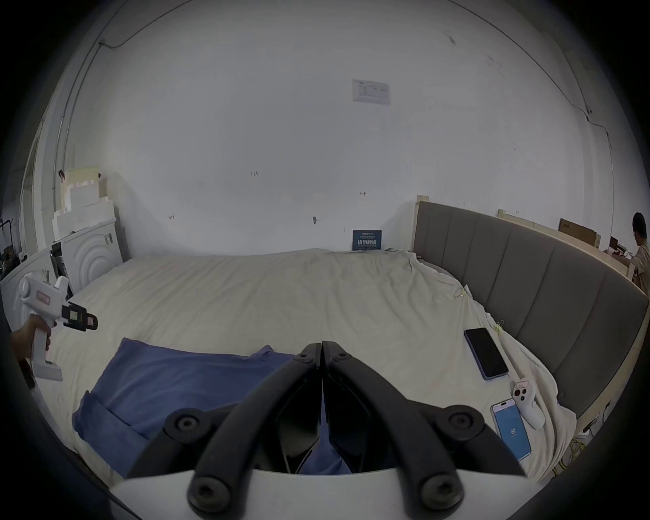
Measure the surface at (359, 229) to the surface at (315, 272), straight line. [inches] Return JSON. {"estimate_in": 17.5}
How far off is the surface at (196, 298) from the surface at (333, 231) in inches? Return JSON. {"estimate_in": 31.2}
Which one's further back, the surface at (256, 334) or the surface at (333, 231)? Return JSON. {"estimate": "surface at (333, 231)"}
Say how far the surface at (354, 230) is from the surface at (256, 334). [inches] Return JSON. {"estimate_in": 32.6}
